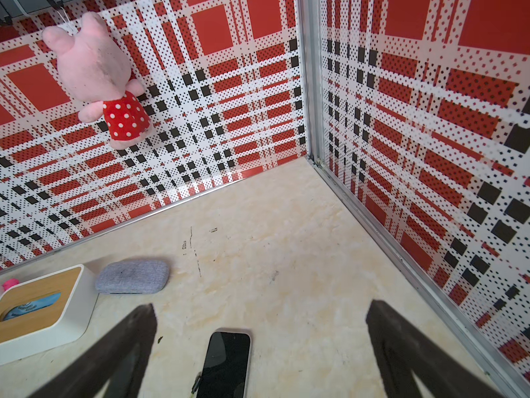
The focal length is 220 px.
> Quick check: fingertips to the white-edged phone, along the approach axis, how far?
I'd say 13 cm.
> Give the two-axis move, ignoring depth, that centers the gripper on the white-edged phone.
Shift 5 cm to the left and 27 cm down.
